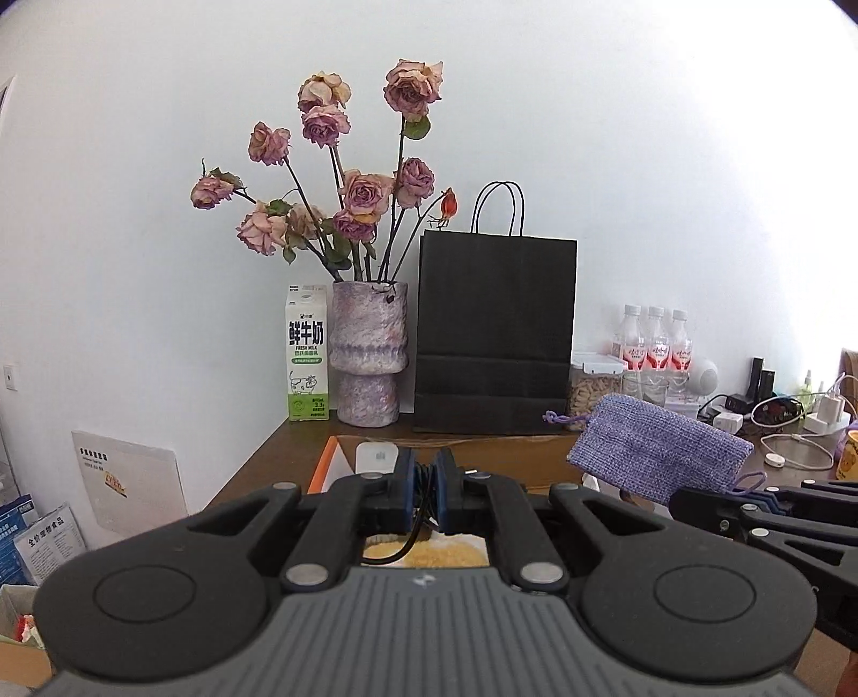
When the cardboard box located at 534,460 and the milk carton located at 305,301 are compared by camera distance, the farther is the milk carton.
The longest measurement of the milk carton located at 305,301 is around 23cm.
The vector from the white bottle located at 630,345 to the milk carton located at 305,301 has a length of 60cm.
